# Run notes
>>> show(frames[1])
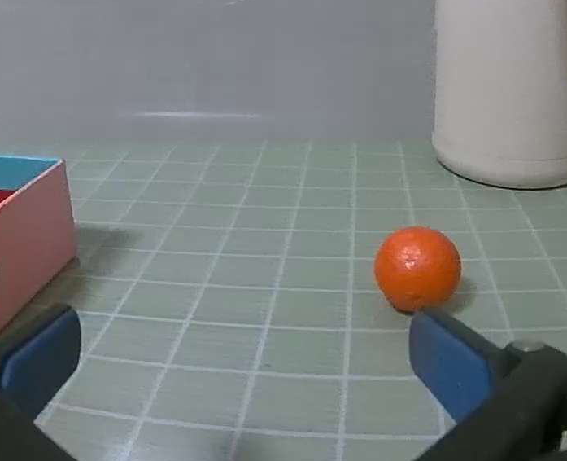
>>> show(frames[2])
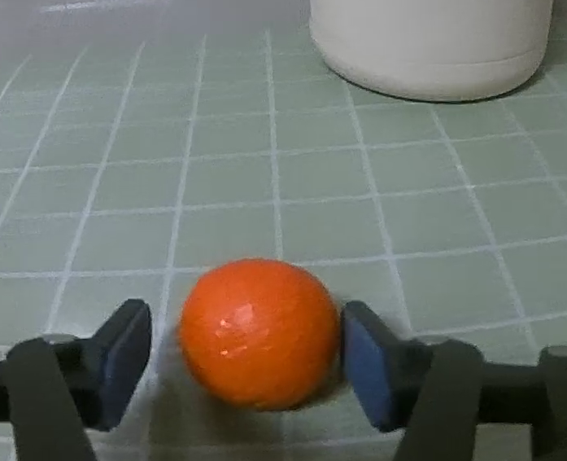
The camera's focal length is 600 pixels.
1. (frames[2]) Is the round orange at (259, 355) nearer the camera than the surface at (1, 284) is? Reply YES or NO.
YES.
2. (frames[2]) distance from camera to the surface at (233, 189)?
~24.4 cm.
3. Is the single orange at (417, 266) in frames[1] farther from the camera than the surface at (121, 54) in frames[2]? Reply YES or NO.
NO.
